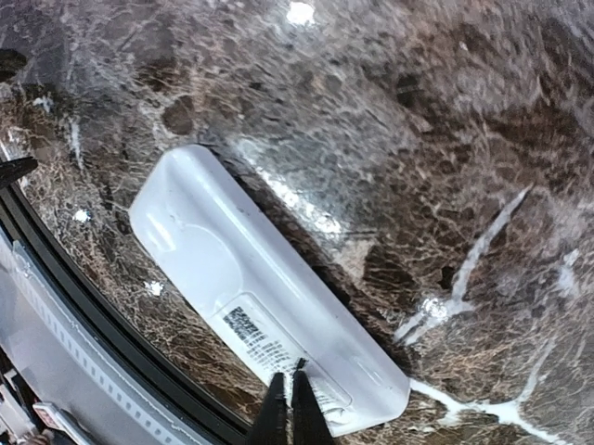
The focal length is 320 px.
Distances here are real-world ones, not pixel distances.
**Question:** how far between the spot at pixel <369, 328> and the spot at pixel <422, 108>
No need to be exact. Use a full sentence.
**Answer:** The spot at pixel <422, 108> lies at a distance from the spot at pixel <369, 328> of about 8 cm.

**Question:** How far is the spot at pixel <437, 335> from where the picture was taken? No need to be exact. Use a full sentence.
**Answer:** The distance from the camera to the spot at pixel <437, 335> is 10 cm.

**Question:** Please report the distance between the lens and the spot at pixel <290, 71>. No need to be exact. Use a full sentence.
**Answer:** From where the picture was taken, the spot at pixel <290, 71> is about 9 cm away.

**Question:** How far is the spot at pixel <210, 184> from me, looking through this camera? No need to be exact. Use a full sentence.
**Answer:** The spot at pixel <210, 184> appears at a camera distance of 10 cm.

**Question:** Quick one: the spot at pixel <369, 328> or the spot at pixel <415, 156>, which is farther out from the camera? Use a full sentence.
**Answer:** Of the spot at pixel <415, 156> and the spot at pixel <369, 328>, the more remote from the camera is the spot at pixel <369, 328>.

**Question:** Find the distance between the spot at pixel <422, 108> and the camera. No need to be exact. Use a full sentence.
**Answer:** The spot at pixel <422, 108> is at a depth of 8 cm.

